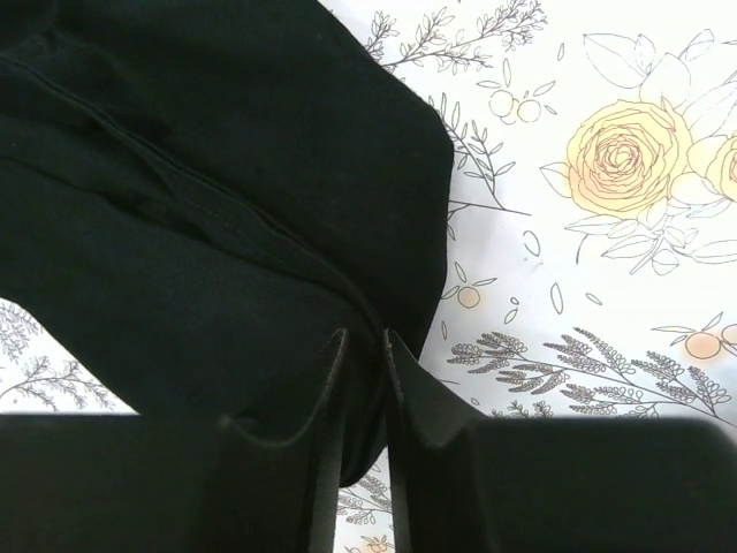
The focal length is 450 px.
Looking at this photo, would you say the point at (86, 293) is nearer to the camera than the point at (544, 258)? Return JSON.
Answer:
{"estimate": false}
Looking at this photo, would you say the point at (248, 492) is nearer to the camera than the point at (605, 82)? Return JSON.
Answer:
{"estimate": true}
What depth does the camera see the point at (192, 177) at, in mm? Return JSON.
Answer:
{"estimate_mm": 190}
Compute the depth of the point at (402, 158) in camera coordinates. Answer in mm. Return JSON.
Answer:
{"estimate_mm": 175}
